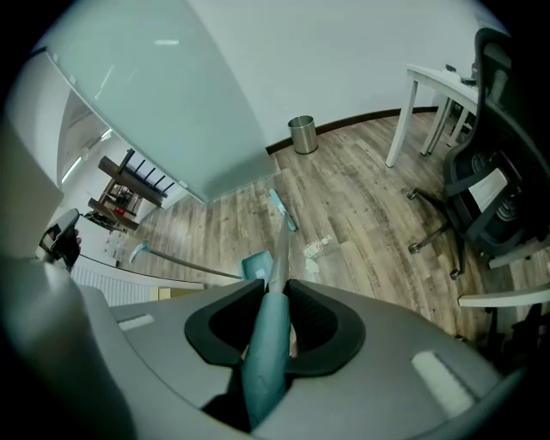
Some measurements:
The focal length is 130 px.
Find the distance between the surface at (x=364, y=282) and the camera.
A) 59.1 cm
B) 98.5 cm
A
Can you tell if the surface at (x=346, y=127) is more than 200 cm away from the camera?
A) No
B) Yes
A
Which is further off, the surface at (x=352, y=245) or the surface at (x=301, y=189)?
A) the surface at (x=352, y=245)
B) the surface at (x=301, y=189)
B
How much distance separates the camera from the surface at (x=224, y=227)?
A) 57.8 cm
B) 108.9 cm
B
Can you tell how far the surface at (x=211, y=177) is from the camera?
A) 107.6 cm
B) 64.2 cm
A
